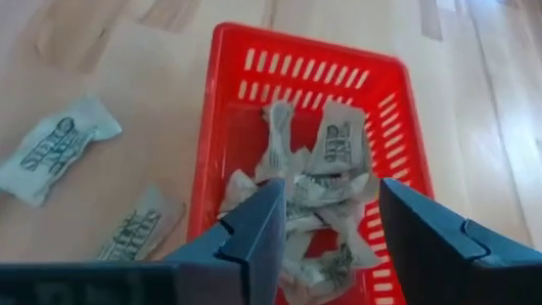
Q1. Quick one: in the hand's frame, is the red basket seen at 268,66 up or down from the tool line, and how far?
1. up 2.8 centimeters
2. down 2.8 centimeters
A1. 1.

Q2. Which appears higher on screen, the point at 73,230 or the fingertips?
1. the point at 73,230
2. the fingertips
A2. 2.

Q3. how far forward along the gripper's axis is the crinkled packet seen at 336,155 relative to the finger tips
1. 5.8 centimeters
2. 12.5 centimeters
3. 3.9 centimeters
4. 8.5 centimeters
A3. 4.

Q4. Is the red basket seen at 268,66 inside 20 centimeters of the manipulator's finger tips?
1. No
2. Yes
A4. 2.

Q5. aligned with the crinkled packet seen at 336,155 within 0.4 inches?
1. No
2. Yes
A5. 1.

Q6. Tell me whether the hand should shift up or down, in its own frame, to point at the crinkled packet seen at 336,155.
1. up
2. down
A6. 2.

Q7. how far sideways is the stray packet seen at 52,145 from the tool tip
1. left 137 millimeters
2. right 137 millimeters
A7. 1.

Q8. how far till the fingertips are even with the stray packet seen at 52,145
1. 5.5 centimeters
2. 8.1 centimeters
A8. 1.

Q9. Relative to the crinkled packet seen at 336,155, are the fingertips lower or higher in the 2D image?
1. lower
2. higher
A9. 1.

